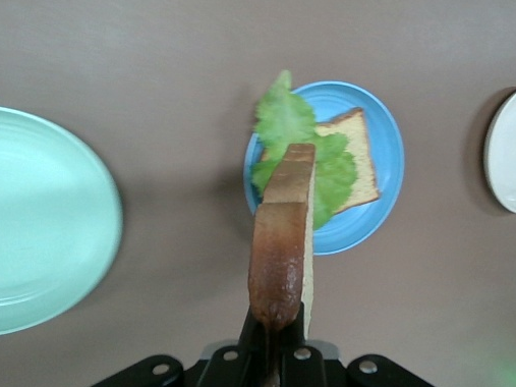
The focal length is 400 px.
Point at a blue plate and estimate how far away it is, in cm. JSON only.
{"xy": [332, 99], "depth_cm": 45.2}
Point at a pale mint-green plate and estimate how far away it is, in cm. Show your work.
Pixel: (47, 217)
Opposite edges: (46, 121), (46, 319)
Size in the image = 319 - 121 = 198 px
Real size ≈ 18.3 cm
Depth = focal length × real size / size in the image = 400 × 18.3 / 198 = 37.0 cm
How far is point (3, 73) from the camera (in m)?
0.332
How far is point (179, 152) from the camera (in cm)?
40.2
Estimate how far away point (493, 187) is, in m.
0.564
